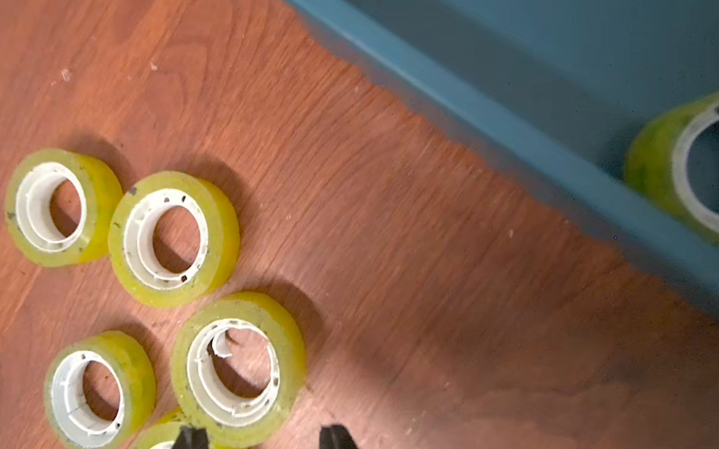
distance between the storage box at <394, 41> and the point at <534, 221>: 8.6 centimetres
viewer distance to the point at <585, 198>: 8.4 centimetres
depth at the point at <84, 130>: 15.7 centimetres
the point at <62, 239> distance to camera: 15.1 centimetres
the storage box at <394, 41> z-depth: 8.6 centimetres
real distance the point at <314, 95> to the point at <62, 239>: 12.2 centimetres
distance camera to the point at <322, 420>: 15.0 centimetres
